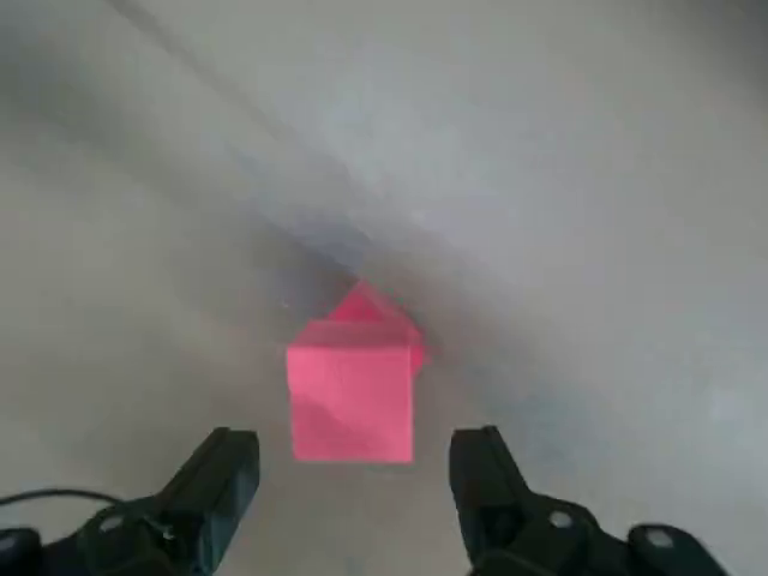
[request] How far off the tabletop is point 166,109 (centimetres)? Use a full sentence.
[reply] Measured up from the tabletop, point 166,109 is at 0.0 centimetres.
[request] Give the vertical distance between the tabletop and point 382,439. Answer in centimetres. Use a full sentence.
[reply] Relative to the tabletop, the height of point 382,439 is 12.6 centimetres.
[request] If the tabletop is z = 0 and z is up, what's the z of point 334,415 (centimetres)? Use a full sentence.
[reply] Point 334,415 is 12.6 centimetres above the tabletop.
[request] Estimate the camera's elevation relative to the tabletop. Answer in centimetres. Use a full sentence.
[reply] The camera is 33.7 centimetres above the tabletop.
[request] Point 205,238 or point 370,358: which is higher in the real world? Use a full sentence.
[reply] Of point 205,238 and point 370,358, point 370,358 is higher.
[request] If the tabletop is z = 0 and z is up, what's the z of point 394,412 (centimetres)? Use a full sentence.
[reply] Relative to the tabletop, the height of point 394,412 is 12.6 centimetres.
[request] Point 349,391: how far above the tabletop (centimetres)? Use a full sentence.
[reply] Relative to the tabletop, the height of point 349,391 is 12.6 centimetres.
